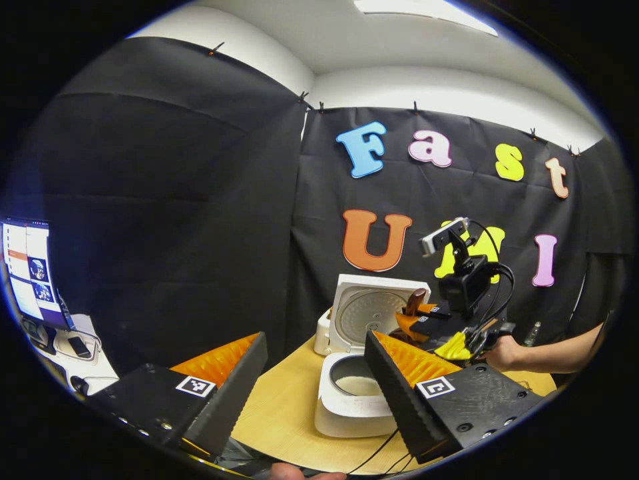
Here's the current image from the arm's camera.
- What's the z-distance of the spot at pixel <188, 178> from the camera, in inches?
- Its depth is about 22.2in.
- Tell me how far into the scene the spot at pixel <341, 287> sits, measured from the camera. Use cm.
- Estimated at 43.0cm.
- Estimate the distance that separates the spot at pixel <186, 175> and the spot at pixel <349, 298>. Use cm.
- They're about 63.0cm apart.
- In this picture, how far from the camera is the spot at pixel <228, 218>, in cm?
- I'd say 71.4cm.
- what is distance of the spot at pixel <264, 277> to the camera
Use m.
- It's about 0.871m away.
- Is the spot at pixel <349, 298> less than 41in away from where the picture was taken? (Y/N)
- Y.
